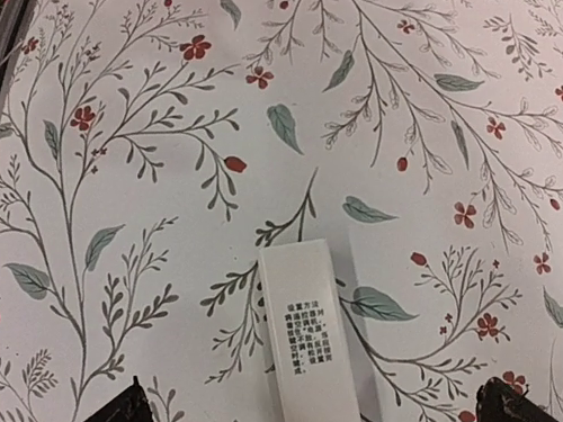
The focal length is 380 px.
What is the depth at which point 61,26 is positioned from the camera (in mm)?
220

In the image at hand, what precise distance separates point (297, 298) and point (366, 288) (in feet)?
0.139

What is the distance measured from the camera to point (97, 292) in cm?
16.8

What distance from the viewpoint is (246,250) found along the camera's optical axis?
175mm

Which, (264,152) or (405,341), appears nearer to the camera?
(405,341)

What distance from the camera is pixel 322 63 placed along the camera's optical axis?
0.208 meters

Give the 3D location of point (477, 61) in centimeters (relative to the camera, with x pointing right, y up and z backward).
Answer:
(12.6, 9.8, -21.3)

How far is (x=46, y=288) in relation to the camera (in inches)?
6.59

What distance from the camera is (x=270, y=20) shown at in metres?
0.218

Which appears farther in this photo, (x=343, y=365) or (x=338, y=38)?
(x=338, y=38)

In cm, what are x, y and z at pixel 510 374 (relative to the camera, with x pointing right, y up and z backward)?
(11.3, -8.2, -15.6)

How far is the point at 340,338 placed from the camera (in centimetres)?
13.9

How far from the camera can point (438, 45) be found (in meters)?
0.215

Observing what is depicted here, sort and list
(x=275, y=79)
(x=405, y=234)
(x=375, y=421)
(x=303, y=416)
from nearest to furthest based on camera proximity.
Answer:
(x=303, y=416)
(x=375, y=421)
(x=405, y=234)
(x=275, y=79)

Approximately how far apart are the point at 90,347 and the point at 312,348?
10.6cm

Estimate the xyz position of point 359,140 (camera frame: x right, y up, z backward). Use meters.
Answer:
(0.040, 0.037, -0.193)

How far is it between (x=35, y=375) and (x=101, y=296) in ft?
0.189

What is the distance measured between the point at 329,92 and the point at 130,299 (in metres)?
0.147

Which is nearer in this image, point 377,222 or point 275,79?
point 377,222

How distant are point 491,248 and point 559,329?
62mm

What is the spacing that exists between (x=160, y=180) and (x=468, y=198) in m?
0.158

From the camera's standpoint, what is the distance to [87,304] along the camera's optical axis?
166mm

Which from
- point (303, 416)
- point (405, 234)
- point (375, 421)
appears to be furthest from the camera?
point (405, 234)
